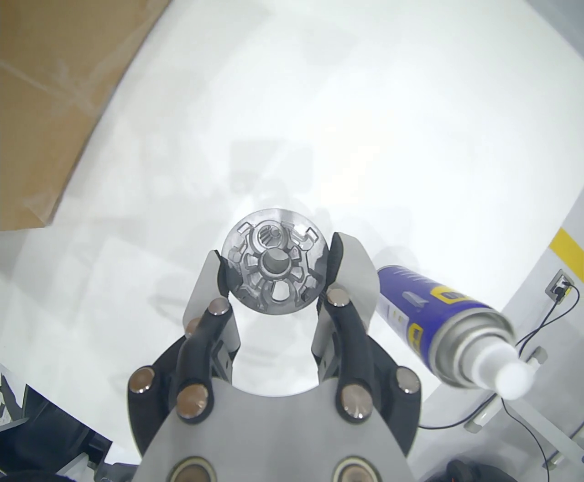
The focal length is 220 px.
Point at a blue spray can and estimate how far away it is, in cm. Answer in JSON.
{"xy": [424, 315], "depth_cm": 11.7}
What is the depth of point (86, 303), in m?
0.208
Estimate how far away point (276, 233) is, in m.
0.111
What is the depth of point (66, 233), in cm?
19.8
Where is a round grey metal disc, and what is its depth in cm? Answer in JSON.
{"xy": [274, 283], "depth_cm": 11.3}
